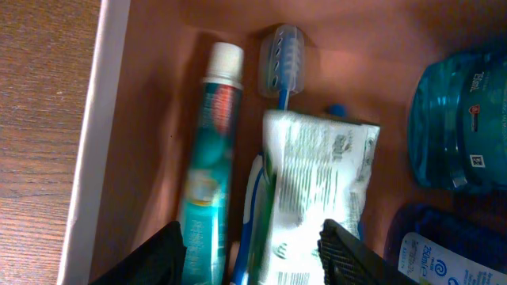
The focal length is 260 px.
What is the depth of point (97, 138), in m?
0.062
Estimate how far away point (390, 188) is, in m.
0.166
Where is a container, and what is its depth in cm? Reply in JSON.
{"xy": [375, 39], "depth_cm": 14.5}
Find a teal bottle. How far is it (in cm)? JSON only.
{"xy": [458, 111], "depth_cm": 13.2}
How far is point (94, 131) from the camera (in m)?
0.061
